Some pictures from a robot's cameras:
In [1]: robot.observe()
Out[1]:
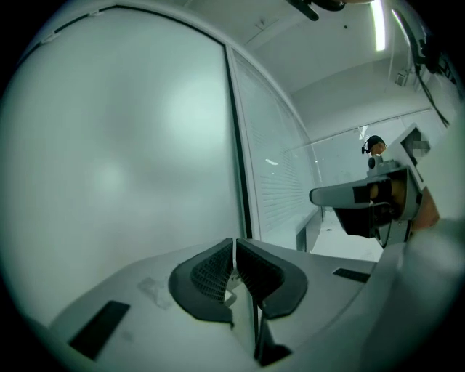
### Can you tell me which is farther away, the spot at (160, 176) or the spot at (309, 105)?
spot at (309, 105)

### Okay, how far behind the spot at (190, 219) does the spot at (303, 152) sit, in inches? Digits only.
36.6

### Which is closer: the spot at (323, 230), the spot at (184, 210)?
spot at (184, 210)

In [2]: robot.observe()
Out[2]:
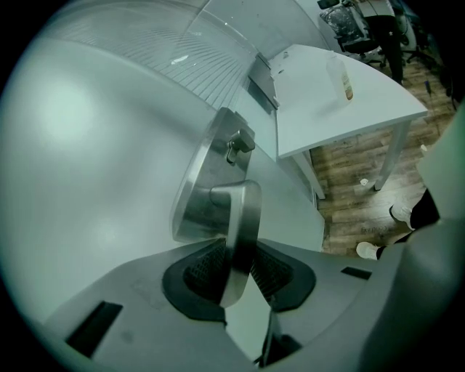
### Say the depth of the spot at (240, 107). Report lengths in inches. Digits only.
14.7

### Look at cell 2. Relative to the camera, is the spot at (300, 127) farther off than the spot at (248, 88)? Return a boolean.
false

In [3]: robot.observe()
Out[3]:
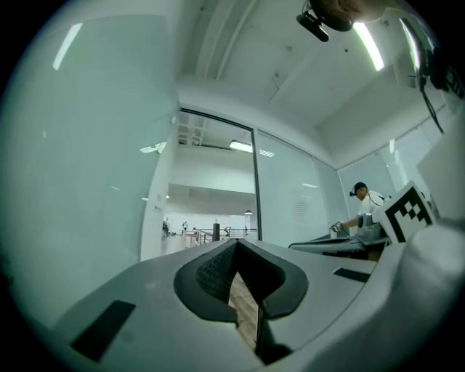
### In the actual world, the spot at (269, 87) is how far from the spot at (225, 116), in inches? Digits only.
60.5

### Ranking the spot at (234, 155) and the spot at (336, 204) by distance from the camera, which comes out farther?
spot at (234, 155)

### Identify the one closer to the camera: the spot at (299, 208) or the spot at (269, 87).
spot at (299, 208)

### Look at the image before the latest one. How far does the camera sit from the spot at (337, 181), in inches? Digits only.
29.6

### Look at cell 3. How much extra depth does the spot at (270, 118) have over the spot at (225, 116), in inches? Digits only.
15.5

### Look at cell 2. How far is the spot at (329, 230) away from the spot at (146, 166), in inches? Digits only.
43.8

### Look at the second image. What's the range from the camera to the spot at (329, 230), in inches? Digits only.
26.6

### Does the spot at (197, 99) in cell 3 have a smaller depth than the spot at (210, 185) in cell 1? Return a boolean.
false

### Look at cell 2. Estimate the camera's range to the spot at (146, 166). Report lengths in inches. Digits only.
5.9

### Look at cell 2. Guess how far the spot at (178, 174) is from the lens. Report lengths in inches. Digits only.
7.4

